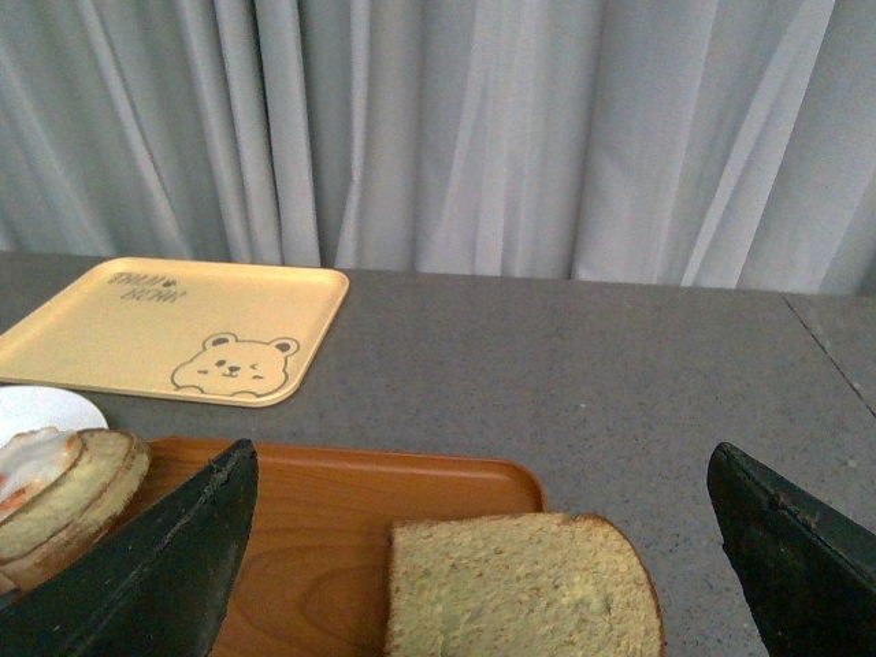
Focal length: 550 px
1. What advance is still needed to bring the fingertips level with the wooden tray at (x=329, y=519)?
approx. 17.6 centimetres
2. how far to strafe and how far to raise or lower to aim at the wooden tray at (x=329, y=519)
left 8.2 centimetres; down 21.9 centimetres
